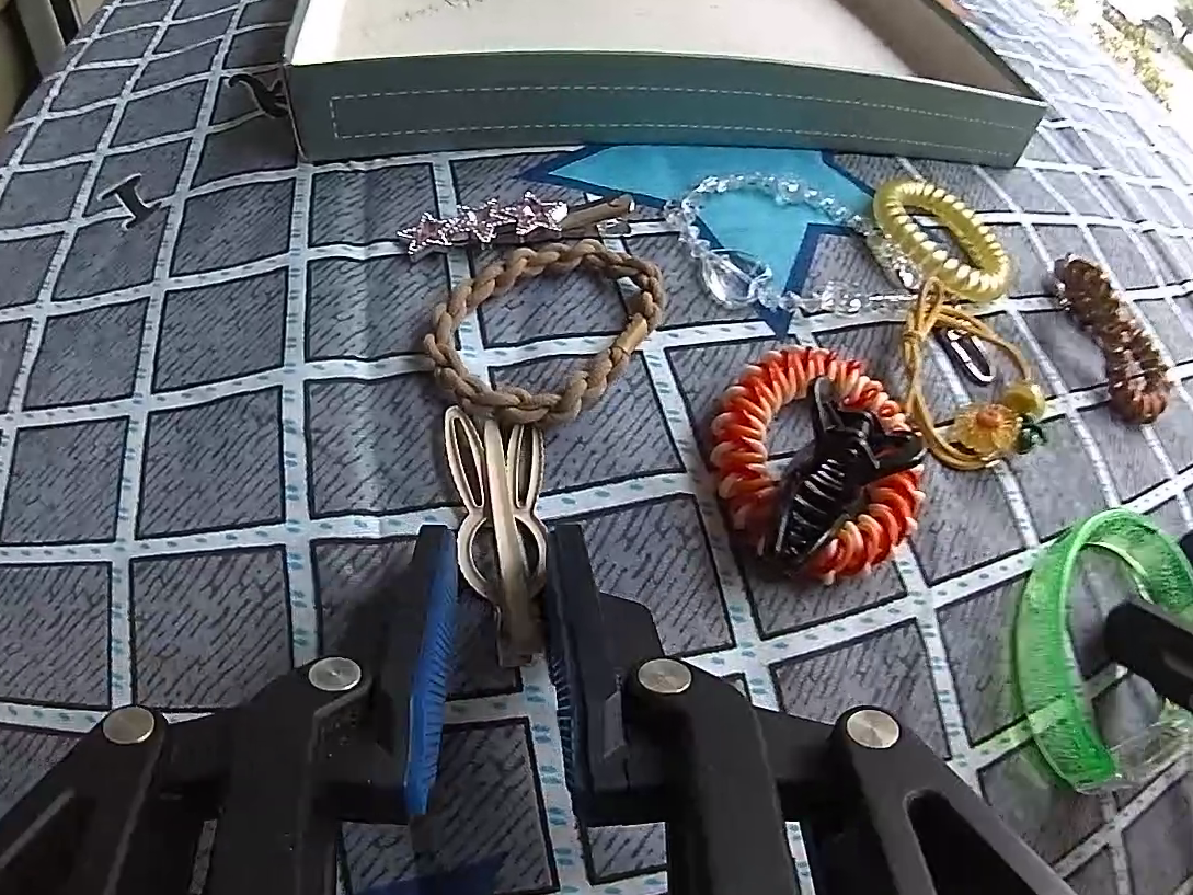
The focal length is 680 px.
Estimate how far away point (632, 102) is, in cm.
19.4
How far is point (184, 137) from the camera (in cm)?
21.9
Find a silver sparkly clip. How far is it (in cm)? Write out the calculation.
Location: (492, 224)
Edge pixels: (399, 233), (634, 206)
Span in the image = √((634 - 399)² + (233 - 206)²) = 237 px
Physical span ≈ 6.4 cm
Distance from the camera = focal length × physical span / span in the image = 680 × 6.4 / 237 = 18.4 cm
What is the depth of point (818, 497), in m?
0.122
